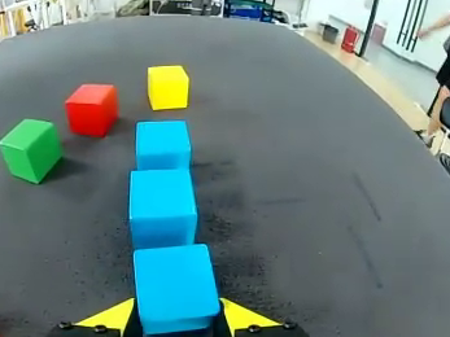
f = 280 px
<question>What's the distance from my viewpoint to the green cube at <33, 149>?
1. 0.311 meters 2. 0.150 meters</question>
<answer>2</answer>
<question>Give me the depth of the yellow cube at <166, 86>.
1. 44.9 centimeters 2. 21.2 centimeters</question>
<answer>2</answer>
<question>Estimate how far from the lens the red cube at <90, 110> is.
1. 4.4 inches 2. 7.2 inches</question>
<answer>2</answer>
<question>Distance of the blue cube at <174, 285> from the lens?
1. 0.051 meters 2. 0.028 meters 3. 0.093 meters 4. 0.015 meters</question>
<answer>3</answer>
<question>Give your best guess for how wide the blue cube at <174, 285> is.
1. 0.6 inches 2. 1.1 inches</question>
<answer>2</answer>
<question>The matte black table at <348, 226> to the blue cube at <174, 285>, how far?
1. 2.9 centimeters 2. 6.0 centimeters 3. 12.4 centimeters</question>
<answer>3</answer>
